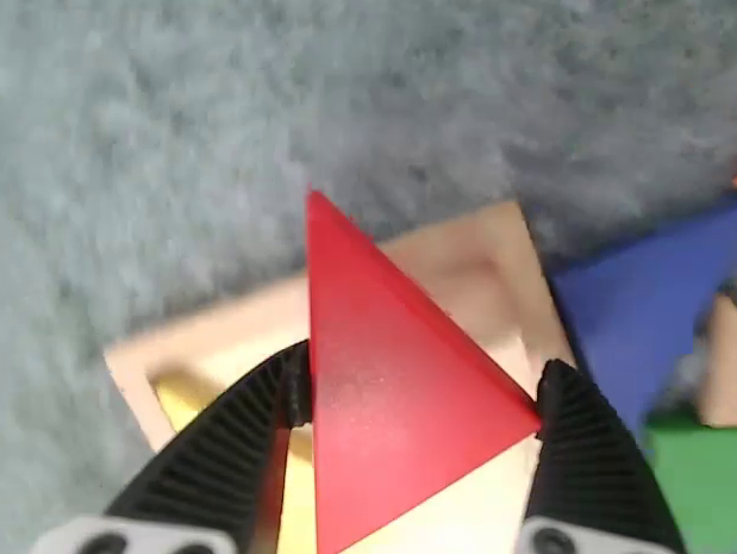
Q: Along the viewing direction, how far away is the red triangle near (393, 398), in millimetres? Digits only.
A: 110
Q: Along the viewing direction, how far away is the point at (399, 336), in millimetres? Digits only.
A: 105
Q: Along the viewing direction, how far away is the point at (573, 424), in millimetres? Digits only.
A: 98
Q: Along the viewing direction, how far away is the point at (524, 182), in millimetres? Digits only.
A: 129
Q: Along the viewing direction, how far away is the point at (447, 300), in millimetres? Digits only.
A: 135
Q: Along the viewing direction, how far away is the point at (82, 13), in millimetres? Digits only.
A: 142
